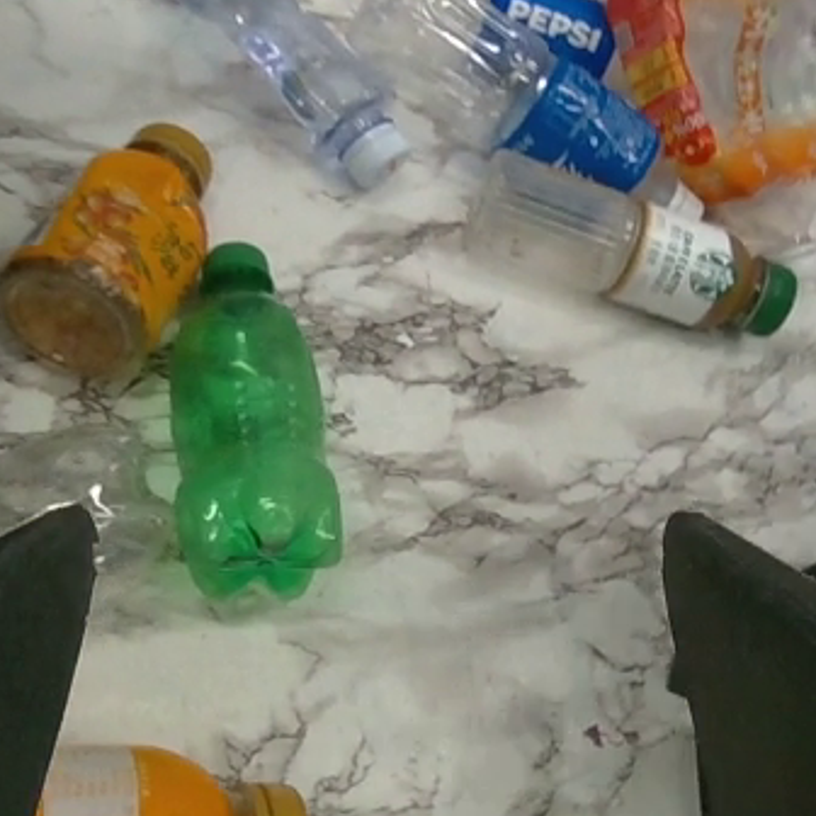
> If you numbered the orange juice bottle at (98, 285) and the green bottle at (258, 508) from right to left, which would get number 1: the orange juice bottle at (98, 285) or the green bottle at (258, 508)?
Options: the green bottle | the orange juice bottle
the green bottle
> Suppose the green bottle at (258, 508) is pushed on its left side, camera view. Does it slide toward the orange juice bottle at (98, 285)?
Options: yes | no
no
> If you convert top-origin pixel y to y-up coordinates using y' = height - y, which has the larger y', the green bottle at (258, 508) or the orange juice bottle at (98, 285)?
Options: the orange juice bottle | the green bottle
the orange juice bottle
